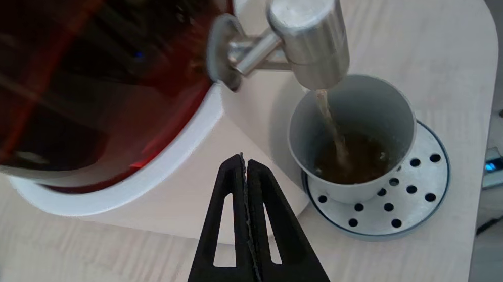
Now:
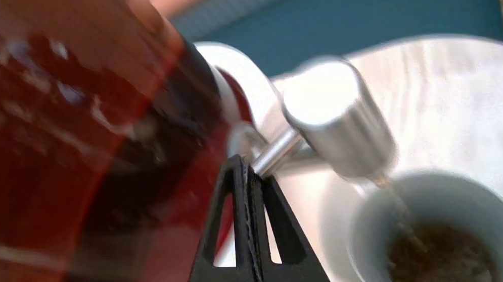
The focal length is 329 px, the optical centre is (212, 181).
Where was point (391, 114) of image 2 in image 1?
[349, 28]
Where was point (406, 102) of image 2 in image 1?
[364, 17]
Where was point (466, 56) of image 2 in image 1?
out of view
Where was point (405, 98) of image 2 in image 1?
[365, 13]
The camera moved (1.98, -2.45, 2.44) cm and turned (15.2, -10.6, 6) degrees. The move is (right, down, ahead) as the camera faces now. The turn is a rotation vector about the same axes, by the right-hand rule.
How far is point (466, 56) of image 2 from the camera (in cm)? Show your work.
Same point in image 1: out of view, so can't triangulate
Depth ≈ 33.2 cm
